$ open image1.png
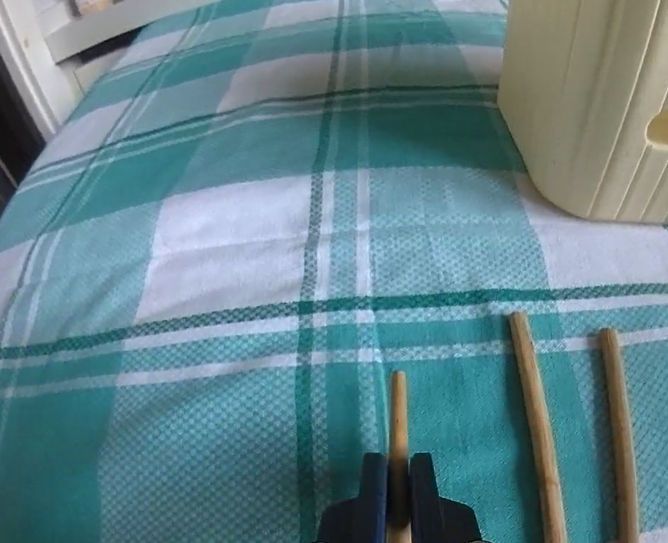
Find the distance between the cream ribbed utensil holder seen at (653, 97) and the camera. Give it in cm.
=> 12.7 centimetres
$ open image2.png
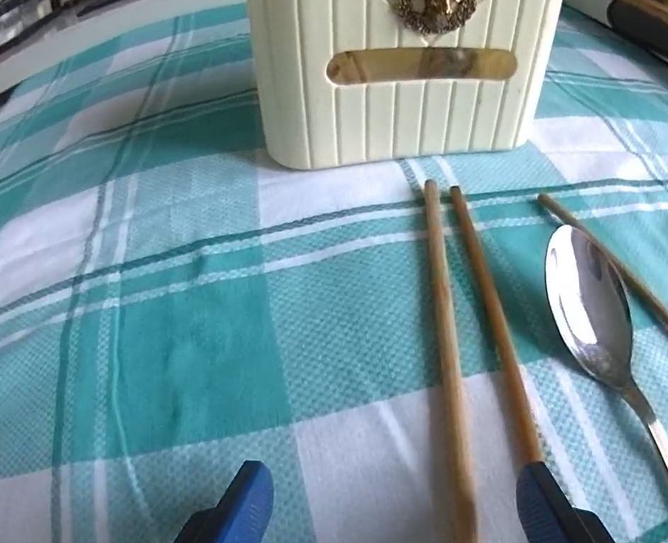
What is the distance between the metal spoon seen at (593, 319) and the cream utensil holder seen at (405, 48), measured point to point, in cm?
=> 14.9 centimetres
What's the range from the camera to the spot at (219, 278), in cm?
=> 18.9 centimetres
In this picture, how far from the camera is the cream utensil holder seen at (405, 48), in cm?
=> 19.2 centimetres
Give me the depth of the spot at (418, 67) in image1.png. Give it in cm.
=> 29.4 centimetres
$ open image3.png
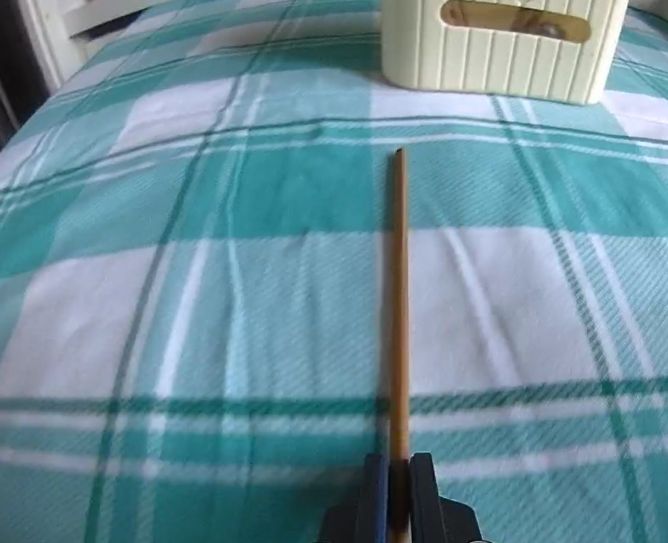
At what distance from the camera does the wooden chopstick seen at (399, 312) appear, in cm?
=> 15.6 centimetres
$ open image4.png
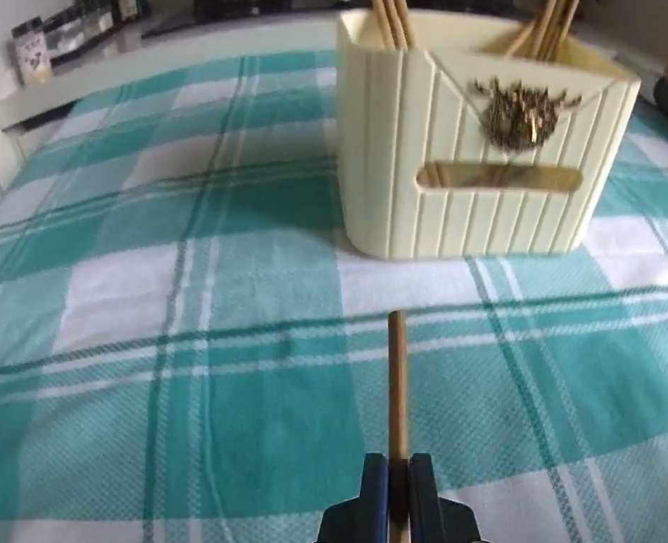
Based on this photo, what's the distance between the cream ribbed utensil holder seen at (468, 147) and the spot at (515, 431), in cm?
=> 13.9 centimetres
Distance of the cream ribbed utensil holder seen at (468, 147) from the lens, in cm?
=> 20.9 centimetres
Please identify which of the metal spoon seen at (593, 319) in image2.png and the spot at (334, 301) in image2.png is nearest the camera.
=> The metal spoon seen at (593, 319) in image2.png
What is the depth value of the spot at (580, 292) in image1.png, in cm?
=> 15.9 centimetres
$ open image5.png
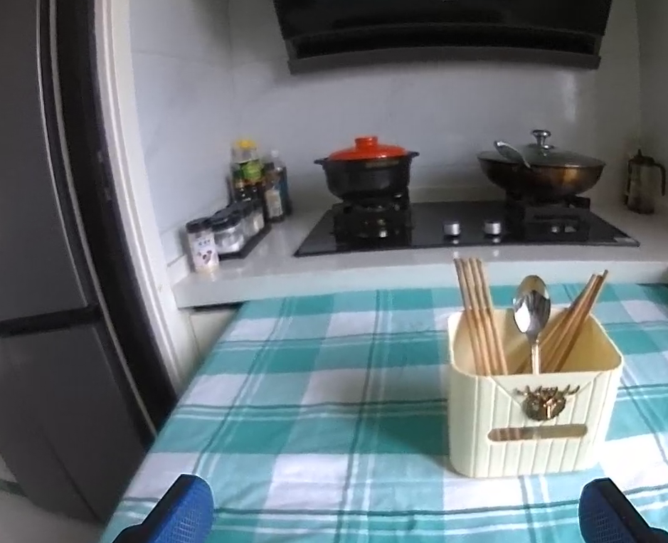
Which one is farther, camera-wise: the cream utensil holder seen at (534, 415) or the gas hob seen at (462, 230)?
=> The gas hob
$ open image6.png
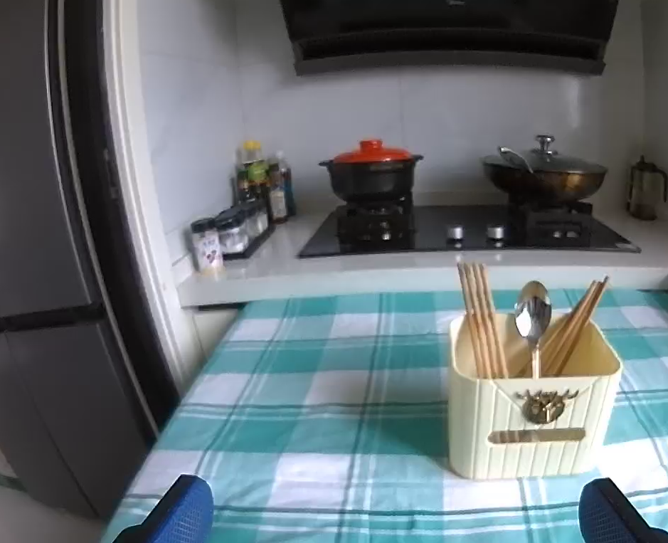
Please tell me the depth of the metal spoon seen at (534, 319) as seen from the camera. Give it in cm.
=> 43.5 centimetres
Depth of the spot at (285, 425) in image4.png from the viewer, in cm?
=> 18.5 centimetres
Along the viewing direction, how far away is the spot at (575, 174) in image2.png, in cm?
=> 23.3 centimetres
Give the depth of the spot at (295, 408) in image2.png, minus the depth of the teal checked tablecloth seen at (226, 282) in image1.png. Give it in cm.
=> -4.0 centimetres
